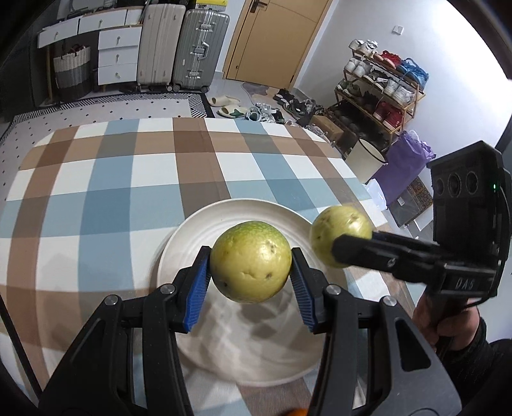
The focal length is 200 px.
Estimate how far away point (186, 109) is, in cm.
122.2
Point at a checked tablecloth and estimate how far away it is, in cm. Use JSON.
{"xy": [127, 179], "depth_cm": 22.4}
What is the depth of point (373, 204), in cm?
37.1
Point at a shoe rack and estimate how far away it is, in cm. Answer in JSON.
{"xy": [380, 86], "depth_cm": 100.1}
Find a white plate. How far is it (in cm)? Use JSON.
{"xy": [204, 230], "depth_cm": 20.0}
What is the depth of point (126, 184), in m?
0.218
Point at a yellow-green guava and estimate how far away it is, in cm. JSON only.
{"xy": [251, 261], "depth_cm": 9.6}
